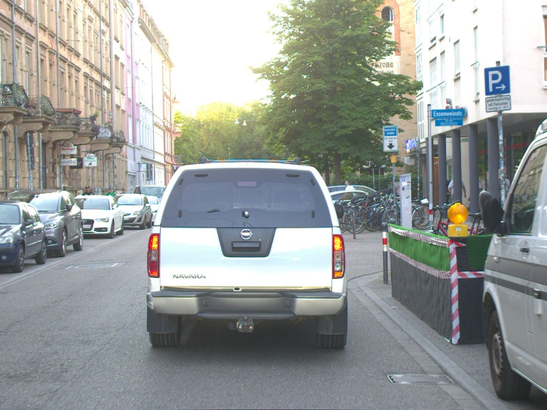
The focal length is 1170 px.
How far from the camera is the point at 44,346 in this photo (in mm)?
11535

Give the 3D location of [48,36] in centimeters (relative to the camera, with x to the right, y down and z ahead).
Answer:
(-983, -732, 5109)

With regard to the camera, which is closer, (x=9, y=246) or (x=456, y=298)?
(x=456, y=298)

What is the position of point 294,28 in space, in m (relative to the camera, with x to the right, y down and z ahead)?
(1.00, -8.26, 55.01)

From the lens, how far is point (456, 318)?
1175cm

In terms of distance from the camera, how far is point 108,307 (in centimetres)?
1520

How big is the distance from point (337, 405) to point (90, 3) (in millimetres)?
58264

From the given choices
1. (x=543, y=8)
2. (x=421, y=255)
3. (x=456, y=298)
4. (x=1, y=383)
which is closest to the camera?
(x=1, y=383)

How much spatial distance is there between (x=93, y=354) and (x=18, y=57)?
3583 centimetres

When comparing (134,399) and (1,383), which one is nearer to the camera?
(134,399)

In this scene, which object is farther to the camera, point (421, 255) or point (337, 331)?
point (421, 255)

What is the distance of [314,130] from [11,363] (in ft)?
144

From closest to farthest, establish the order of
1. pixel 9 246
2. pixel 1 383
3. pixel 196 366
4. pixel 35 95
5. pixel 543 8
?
pixel 1 383 → pixel 196 366 → pixel 9 246 → pixel 543 8 → pixel 35 95

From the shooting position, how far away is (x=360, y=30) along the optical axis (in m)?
52.5

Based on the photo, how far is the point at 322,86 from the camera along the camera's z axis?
52.0 m

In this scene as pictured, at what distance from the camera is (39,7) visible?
4999cm

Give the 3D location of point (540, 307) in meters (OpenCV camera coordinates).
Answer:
(1.64, 0.63, 7.20)

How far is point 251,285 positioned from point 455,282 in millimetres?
2764

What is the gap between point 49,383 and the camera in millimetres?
9191

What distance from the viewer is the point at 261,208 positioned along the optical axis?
11.5m

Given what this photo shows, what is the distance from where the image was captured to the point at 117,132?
67.9m

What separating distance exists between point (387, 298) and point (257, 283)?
654 centimetres

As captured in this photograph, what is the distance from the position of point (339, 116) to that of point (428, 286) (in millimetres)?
40514
